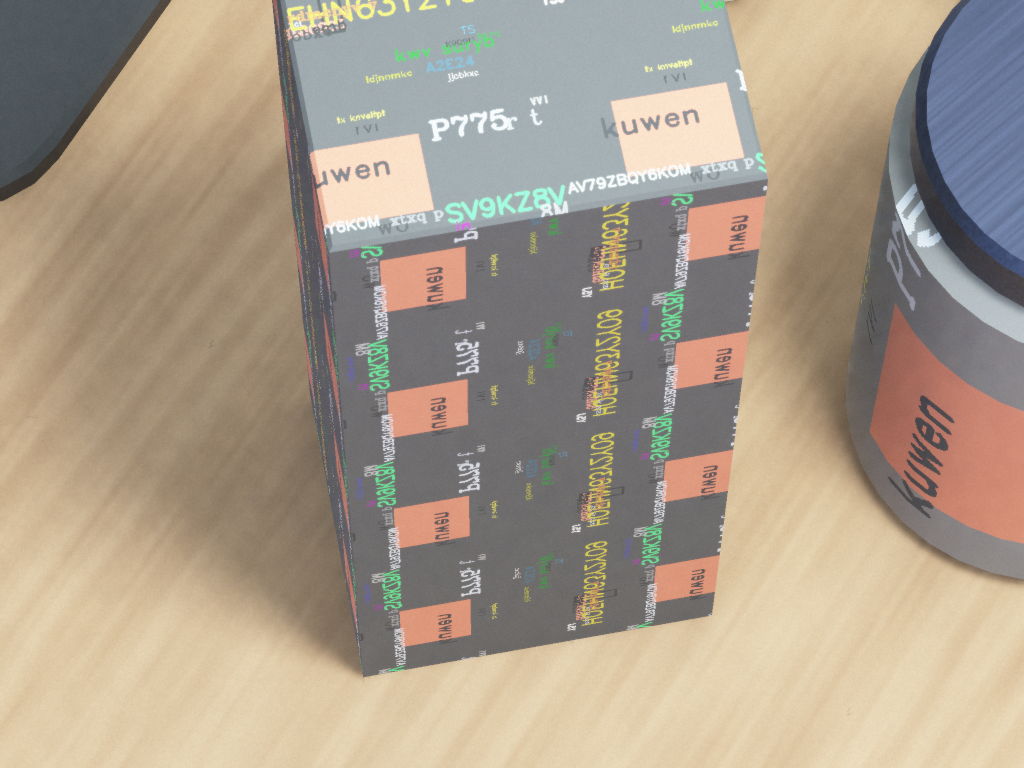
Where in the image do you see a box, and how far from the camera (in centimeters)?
[521,308], 73.0 centimeters

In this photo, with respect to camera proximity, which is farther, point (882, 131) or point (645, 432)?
point (882, 131)

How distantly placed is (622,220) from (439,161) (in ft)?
0.11

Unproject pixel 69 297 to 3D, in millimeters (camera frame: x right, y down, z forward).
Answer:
(-98, -19, 917)

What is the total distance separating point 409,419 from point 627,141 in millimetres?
85

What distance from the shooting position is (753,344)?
2.994ft

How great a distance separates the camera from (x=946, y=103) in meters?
0.78

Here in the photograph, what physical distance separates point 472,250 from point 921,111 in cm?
11.9

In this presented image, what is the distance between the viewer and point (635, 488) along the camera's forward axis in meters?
0.81

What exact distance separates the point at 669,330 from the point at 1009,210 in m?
0.07

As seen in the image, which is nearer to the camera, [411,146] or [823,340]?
[411,146]

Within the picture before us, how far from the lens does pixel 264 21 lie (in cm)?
94.6

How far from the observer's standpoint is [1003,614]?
886 millimetres

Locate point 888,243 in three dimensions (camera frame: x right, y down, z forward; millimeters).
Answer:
(74, -27, 812)

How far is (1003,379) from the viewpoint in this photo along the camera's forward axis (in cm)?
80.2

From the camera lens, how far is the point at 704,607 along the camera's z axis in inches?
34.63

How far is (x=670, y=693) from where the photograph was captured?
0.88 meters

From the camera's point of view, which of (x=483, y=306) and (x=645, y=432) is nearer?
(x=483, y=306)
